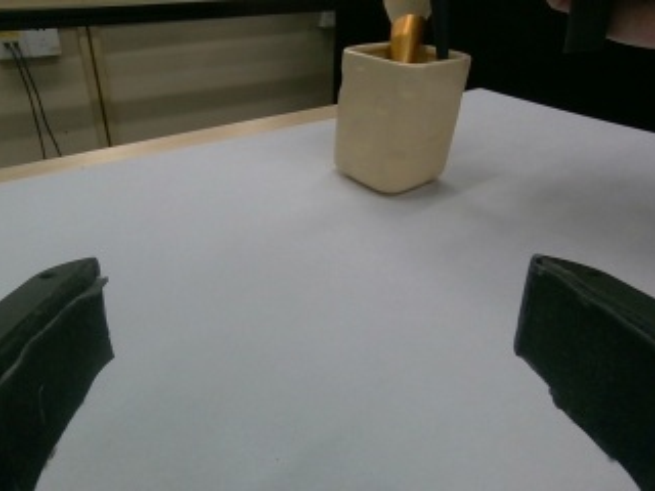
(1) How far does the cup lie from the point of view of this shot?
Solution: It's roughly 33.1 centimetres from the lens.
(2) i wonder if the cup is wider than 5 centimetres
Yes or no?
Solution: yes
